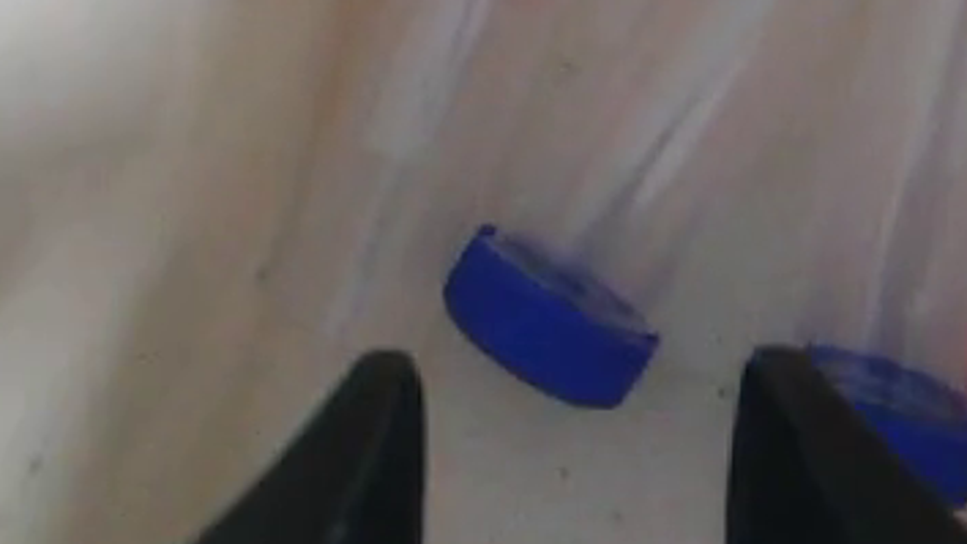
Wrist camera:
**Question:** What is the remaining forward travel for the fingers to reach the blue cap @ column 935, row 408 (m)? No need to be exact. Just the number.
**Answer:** 0.07

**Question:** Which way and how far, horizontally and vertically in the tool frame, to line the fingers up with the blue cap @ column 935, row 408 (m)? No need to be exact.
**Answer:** right: 0.05, down: 0.04

